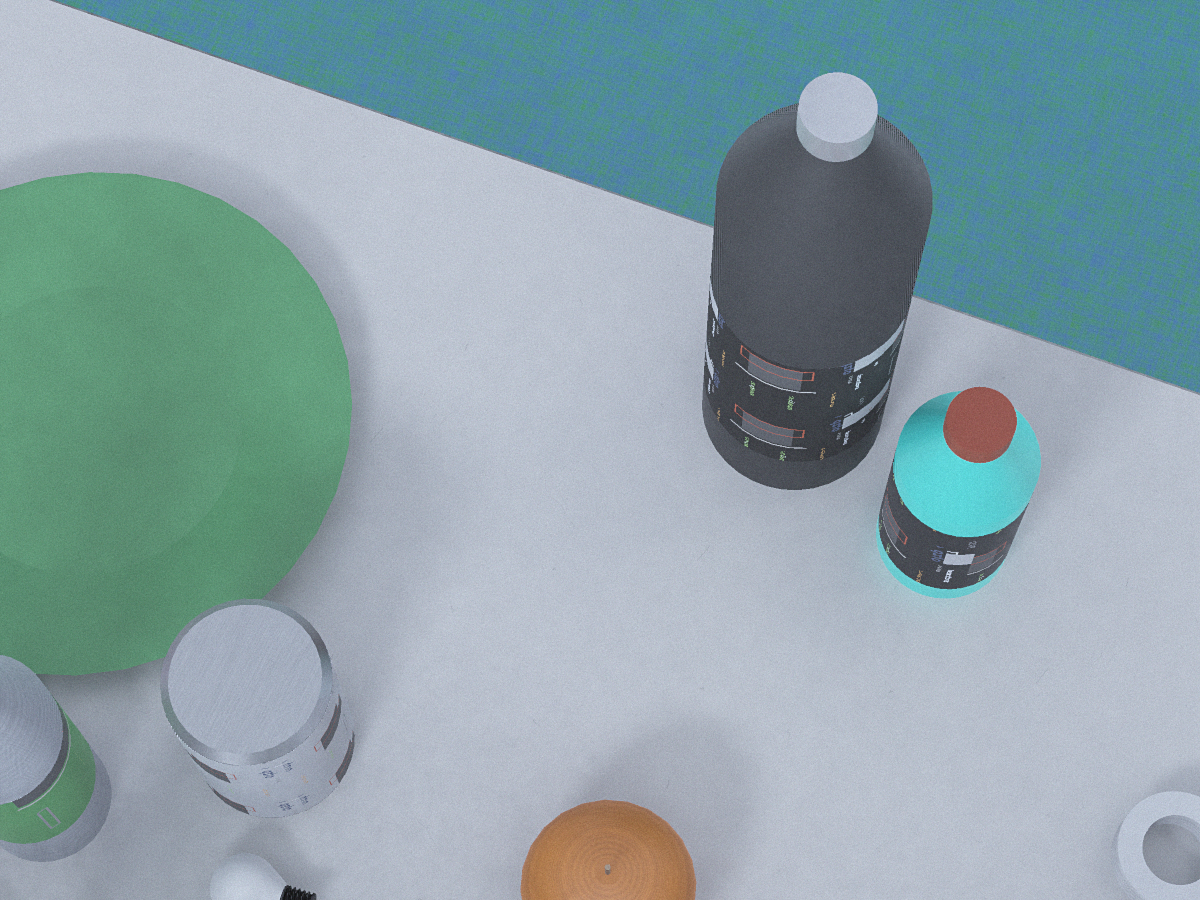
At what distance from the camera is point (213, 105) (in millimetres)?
1382

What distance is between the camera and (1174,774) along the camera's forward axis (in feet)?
4.123

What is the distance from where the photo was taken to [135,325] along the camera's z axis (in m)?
1.336

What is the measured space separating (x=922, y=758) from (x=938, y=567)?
0.297 feet

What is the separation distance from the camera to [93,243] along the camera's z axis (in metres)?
1.344

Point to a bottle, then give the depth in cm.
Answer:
[957,492], 117.6 cm

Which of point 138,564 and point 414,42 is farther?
point 414,42

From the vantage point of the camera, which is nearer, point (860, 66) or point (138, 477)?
point (138, 477)

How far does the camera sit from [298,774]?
1193 mm

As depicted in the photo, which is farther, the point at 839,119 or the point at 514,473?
the point at 514,473

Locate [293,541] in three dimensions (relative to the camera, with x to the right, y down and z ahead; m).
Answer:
(-0.144, 0.043, 1.281)

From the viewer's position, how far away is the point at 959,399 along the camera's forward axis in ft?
3.795

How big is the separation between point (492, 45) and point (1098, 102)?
0.468m

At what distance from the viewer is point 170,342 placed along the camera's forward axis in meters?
1.333

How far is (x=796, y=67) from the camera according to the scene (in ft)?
6.881

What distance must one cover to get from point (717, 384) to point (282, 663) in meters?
0.238

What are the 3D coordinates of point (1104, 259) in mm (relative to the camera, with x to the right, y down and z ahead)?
(378, -143, 2039)

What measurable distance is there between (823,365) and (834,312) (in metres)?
0.057
